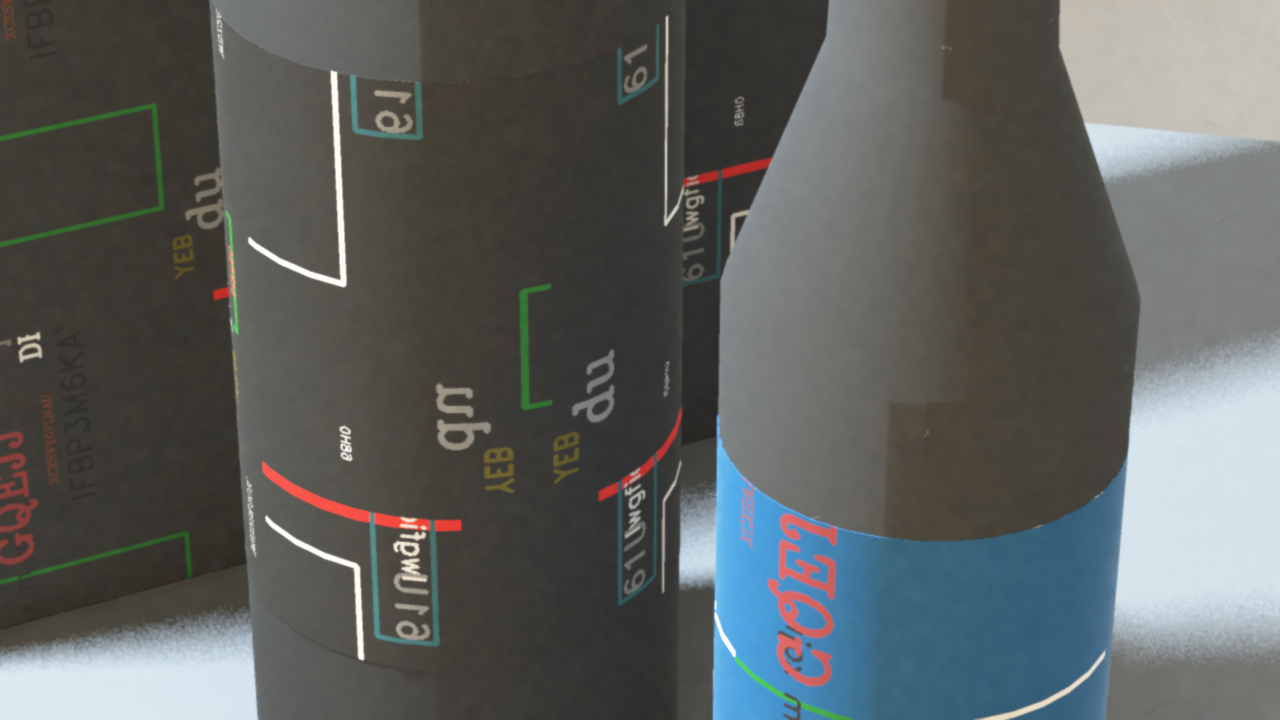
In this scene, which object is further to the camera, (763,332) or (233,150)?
(233,150)

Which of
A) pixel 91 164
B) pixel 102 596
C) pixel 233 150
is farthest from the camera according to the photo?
pixel 102 596

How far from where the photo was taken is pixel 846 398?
0.498 m

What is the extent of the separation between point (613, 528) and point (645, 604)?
0.022 m

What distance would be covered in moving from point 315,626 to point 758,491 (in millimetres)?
121

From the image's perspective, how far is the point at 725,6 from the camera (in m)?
0.691

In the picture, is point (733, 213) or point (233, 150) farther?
point (733, 213)

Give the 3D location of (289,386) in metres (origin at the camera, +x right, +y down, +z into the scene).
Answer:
(-0.057, 0.004, 0.589)

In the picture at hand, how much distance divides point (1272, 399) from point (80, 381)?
251 mm

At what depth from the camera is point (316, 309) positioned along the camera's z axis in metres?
0.576

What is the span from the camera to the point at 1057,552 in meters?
0.514

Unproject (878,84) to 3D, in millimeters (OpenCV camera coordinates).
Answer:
(32, -37, 488)

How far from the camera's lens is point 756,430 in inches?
20.18

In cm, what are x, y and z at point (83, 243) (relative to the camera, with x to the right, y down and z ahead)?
(-10.0, -2.1, 65.1)

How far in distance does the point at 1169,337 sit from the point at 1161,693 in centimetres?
12.8

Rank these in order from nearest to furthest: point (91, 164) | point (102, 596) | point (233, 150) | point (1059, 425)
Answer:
point (1059, 425)
point (233, 150)
point (91, 164)
point (102, 596)

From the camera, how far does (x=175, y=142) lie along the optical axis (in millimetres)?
650

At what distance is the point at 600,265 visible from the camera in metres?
0.576

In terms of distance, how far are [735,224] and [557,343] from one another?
0.477 ft

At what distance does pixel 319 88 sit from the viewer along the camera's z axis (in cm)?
55.4

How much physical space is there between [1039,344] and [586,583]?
0.132 metres

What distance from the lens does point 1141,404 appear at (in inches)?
29.66

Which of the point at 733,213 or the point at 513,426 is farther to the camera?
the point at 733,213
